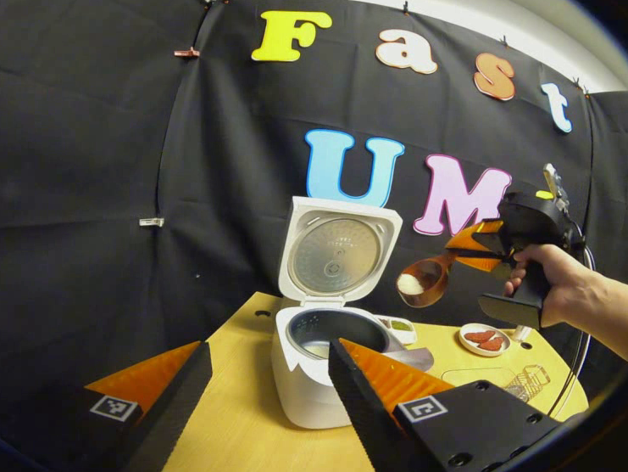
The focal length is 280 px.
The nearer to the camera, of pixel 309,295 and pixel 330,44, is pixel 309,295.
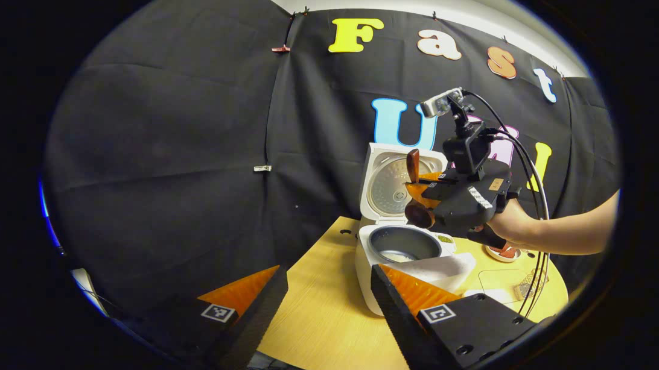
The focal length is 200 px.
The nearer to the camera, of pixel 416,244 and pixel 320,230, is pixel 416,244.
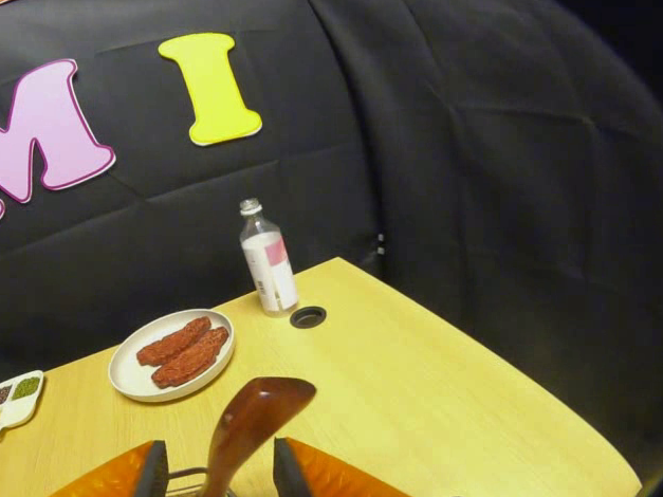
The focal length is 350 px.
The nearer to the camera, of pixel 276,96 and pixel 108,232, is pixel 108,232.
